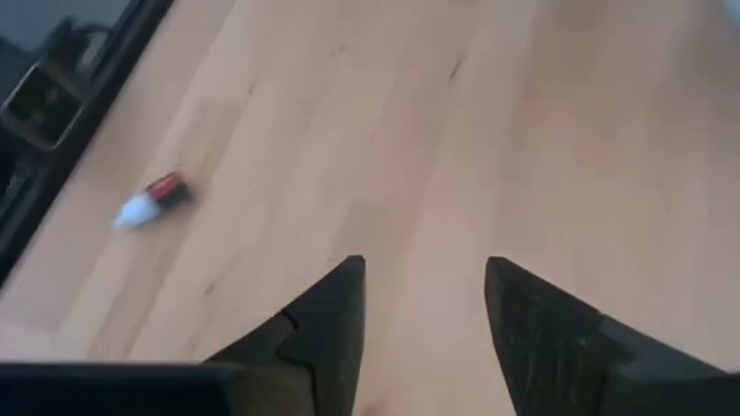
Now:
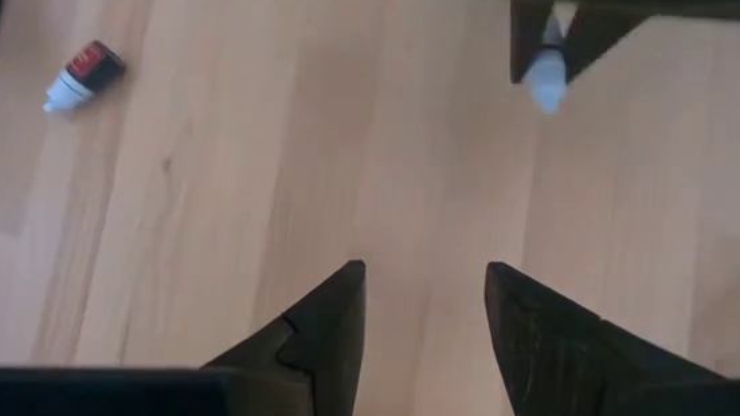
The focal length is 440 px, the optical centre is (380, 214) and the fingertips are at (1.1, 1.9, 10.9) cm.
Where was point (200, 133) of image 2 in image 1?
[249, 262]
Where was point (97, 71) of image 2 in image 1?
[169, 195]
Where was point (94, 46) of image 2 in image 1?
[173, 175]
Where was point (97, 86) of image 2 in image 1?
[165, 207]
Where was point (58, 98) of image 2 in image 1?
[129, 215]
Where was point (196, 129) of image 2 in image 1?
[246, 257]
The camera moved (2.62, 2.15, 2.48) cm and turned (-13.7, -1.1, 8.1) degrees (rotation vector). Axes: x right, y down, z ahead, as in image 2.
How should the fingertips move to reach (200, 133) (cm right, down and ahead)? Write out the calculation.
In image 1: (249, 262)
Lens distortion: small
With the camera's turn undone = (249, 262) rotated by (13.7, 1.1, -8.1) degrees = (259, 174)
Shift in x = 259 - 200 = 59 px
Pixels from centre = 259 - 380 = -121 px
Depth = (focal length · move right - pixels from centre · move ahead) / shift = (440 · 2.62 - (-121) · 2.48) / 59 = (1152.8 - (-300.08)) / 59 = 1452.88 / 59 = 24.6 cm
Right of the camera = (x - centre x) · depth / focal length = (200 - 380) · 24.6 / 440 = -10.1 cm
Down from the camera = (y - centre y) · depth / focal length = (133 - 214) · 24.6 / 440 = -4.5 cm
From the fingertips = (right, down, depth) - fingertips = (-10.1, -4.5, 24.6) - (1.1, 1.9, 10.9) = (-11.2, -6.4, 13.7) cm
Is that point where the fingertips would close? no
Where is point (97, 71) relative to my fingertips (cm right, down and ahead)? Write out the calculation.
In image 1: (169, 195)
Lens distortion: small
With the camera's turn undone = (169, 195) rotated by (13.7, 1.1, -8.1) degrees = (165, 118)
Shift in x = 165 - 97 = 68 px
Pixels from centre = 165 - 380 = -215 px
Depth = (focal length · move right - pixels from centre · move ahead) / shift = (440 · 2.62 - (-215) · 2.48) / 68 = (1152.8 - (-533.2)) / 68 = 1686 / 68 = 24.8 cm
Right of the camera ≈ -16.2 cm
Down from the camera ≈ -8.1 cm
From the fingertips = (right, down, depth) - fingertips = (-16.2, -8.1, 24.8) - (1.1, 1.9, 10.9) = (-17.3, -10.0, 13.9) cm
Is that point where the fingertips would close? no
